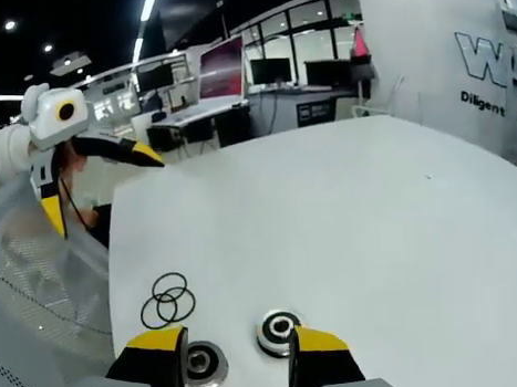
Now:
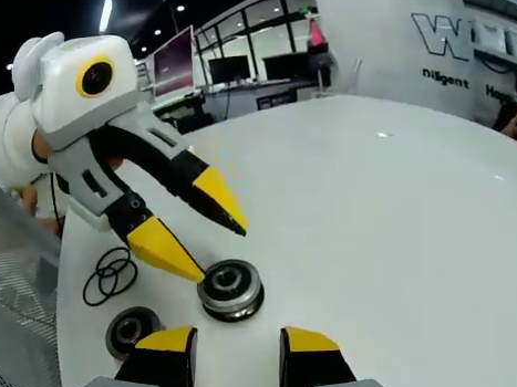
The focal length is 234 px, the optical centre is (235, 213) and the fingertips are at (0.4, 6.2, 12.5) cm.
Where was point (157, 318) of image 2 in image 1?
[222, 354]
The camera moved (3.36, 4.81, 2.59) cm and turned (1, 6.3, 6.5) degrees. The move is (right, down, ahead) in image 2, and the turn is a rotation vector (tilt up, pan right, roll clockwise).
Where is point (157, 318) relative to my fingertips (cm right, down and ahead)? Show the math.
Same point in image 1: (222, 354)
Lens distortion: too large to triangulate
Depth by eye ≈ 13.1 cm
Right of the camera ≈ -4.9 cm
Down from the camera ≈ 6.6 cm
Offset = (right, down, depth) − fingertips = (-4.9, 6.6, 13.1) − (0.4, 6.2, 12.5) = (-5.3, 0.4, 0.6) cm
If I closed now, would that point be between the fingertips? no
